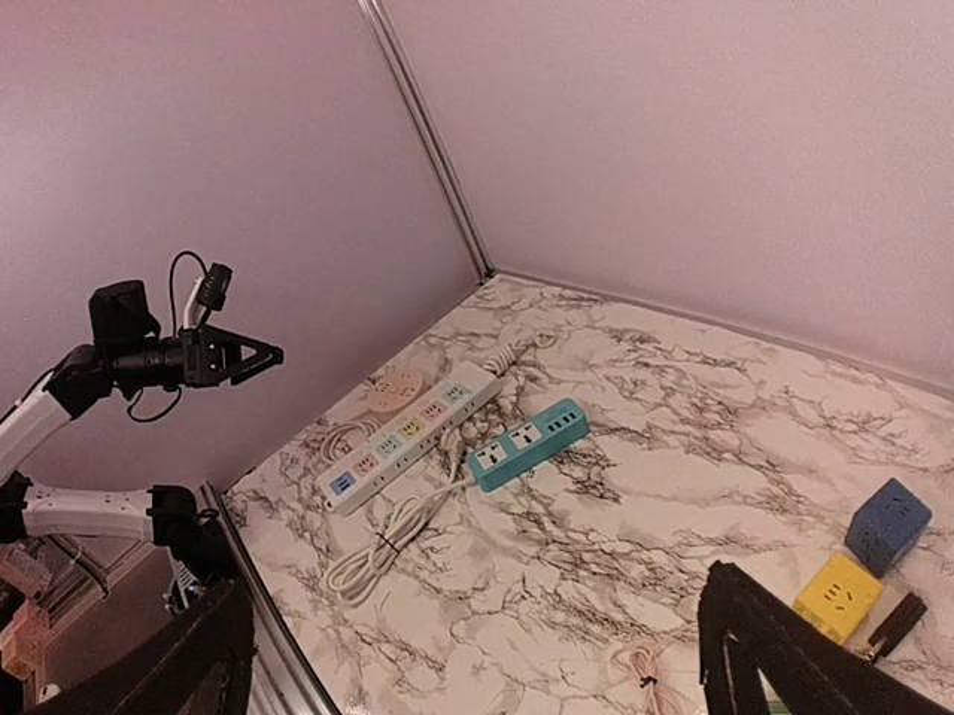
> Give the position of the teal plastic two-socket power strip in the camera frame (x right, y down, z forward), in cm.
(7.7, 11.3, 62.3)
